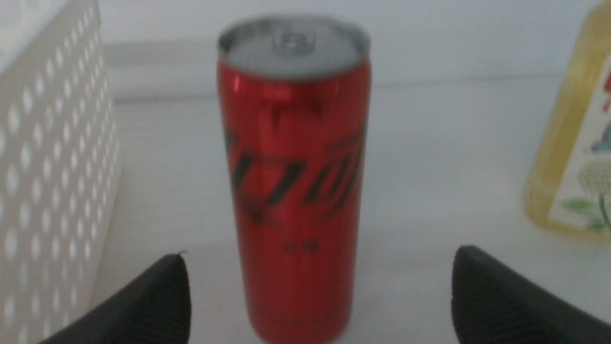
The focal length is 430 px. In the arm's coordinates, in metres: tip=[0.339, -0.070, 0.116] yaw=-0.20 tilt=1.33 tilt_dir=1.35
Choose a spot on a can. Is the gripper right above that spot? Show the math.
Can: pixel (293, 172)
Where the gripper would land: below the image
Offset right in the image ≈ -0.009 m
Offset up in the image ≈ 0.040 m
Image right, in the arm's axes = (cos(yaw), sin(yaw)) = (cos(-0.20), sin(-0.20)) = (0.980, -0.199)
Image up, in the arm's axes = (-sin(yaw), cos(yaw)) = (0.199, 0.980)
Move = offset right · image right + offset up · image up = -0.009 · (0.980, -0.199) + 0.040 · (0.199, 0.980) = (-0.001, 0.041) m
Goal = tip + move = (0.339, -0.070) + (-0.001, 0.041) = (0.338, -0.029) m
Distance to move = √((-0.001)² + 0.041²) = 0.041 m
Lined up (within 0.02 m)? 0.041 ≥ 0.02, so no
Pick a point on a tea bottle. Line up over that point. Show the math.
Tea bottle: pixel (573, 143)
Where the gripper would land: below the image
Offset right in the image ≈ 0.152 m
Offset up in the image ≈ 0.130 m
Image right, in the arm's axes = (cos(yaw), sin(yaw)) = (cos(-0.20), sin(-0.20)) = (0.980, -0.199)
Image up, in the arm's axes = (-sin(yaw), cos(yaw)) = (0.199, 0.980)
Move = offset right · image right + offset up · image up = 0.152 · (0.980, -0.199) + 0.130 · (0.199, 0.980) = (0.175, 0.097) m
Goal = tip + move = (0.339, -0.070) + (0.175, 0.097) = (0.514, 0.027) m
Distance to move = √(0.175² + 0.097²) = 0.200 m
Already lined up (within 0.02 m)? 0.200 ≥ 0.02, so no
